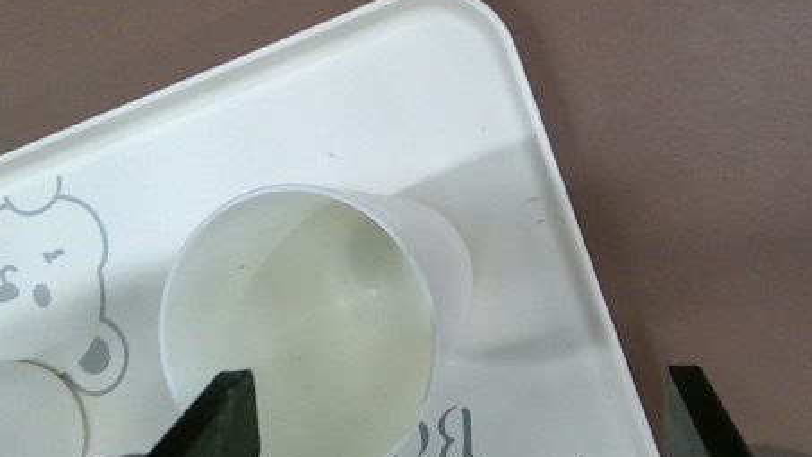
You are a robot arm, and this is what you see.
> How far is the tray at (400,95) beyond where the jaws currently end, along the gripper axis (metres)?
0.102 m.
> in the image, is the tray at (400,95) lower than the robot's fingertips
No.
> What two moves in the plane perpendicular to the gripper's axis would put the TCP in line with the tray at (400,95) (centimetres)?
Left by 2.7 cm, then up by 6.0 cm.
